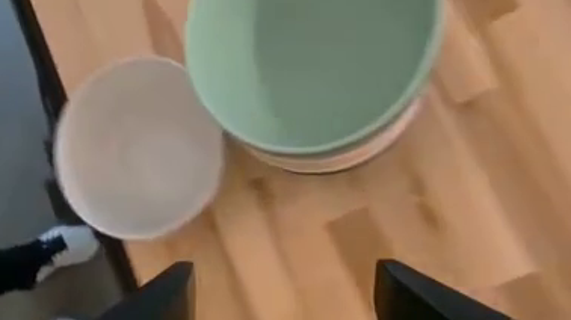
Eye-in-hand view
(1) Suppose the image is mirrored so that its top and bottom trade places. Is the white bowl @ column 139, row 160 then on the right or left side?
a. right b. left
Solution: b
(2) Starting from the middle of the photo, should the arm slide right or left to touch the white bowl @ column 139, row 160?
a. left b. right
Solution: a
